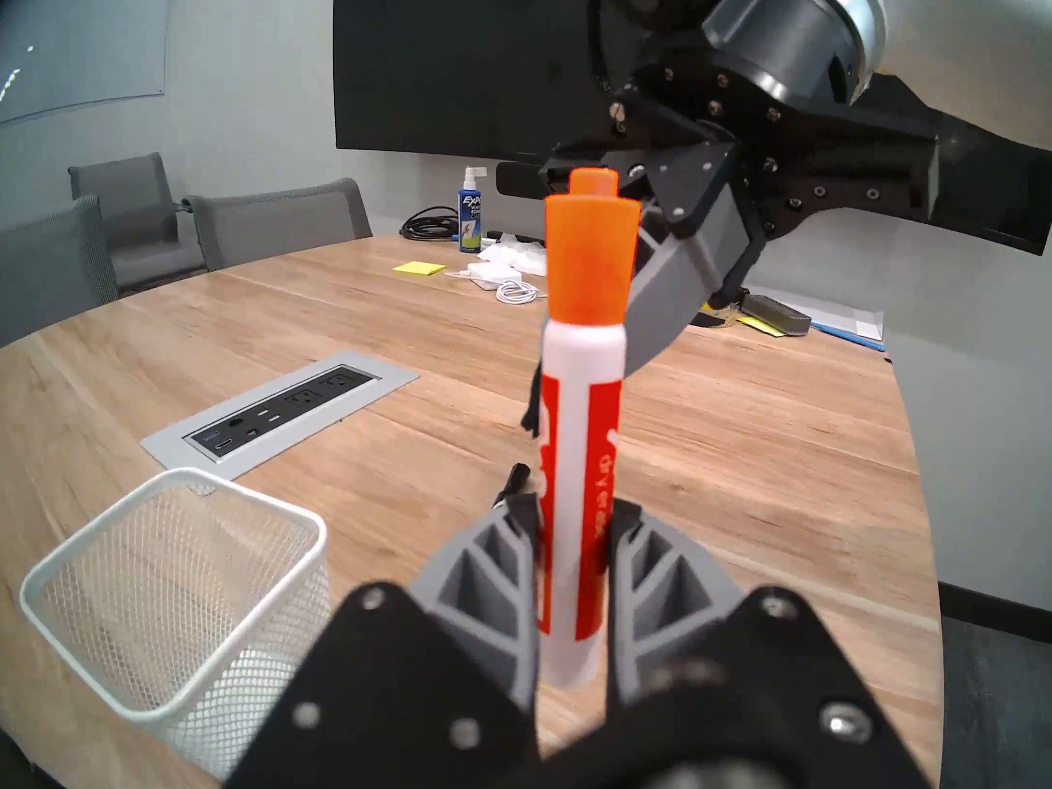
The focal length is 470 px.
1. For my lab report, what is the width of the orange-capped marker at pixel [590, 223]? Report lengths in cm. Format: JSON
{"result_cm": 1.7}
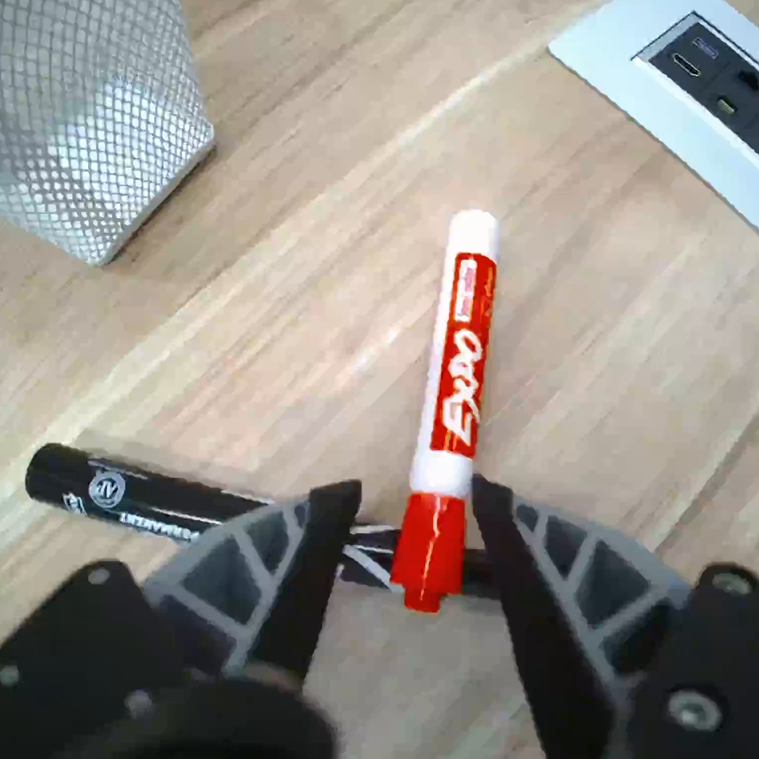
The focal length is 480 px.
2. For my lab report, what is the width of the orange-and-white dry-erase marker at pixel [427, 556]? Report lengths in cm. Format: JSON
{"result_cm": 1.6}
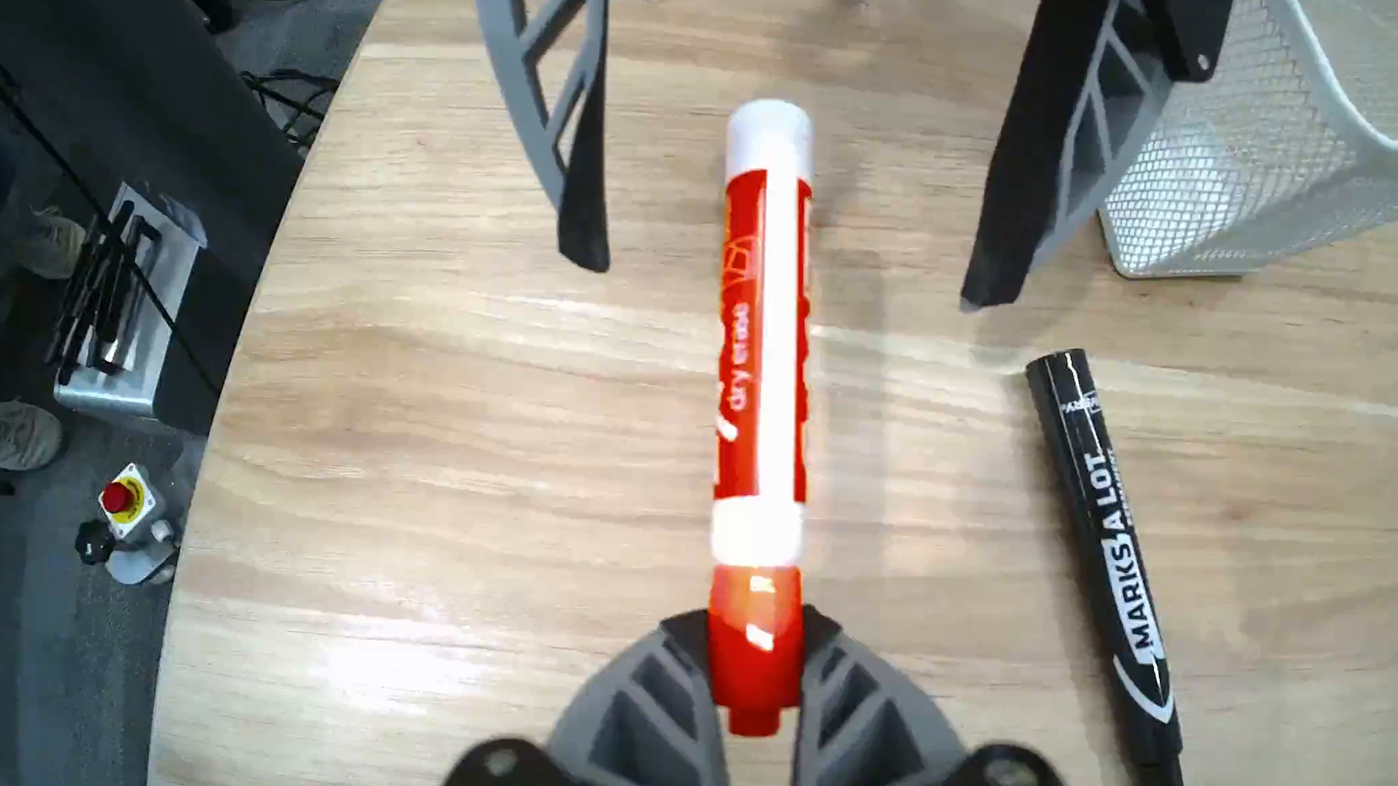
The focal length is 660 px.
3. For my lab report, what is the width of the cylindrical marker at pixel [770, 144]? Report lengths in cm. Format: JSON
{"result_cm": 1.6}
